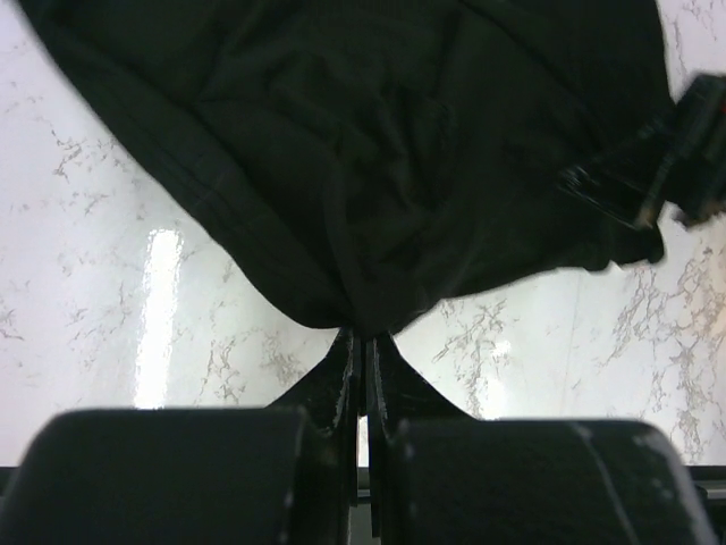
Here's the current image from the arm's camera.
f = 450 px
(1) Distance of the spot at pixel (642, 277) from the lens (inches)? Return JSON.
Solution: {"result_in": 17.2}
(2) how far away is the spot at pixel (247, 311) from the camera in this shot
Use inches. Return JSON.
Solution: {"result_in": 12.9}
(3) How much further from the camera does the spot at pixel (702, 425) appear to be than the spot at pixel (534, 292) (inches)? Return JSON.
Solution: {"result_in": 2.8}
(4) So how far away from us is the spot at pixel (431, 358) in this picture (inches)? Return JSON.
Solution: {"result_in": 14.7}
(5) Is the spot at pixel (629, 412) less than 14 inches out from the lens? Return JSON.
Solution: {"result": false}
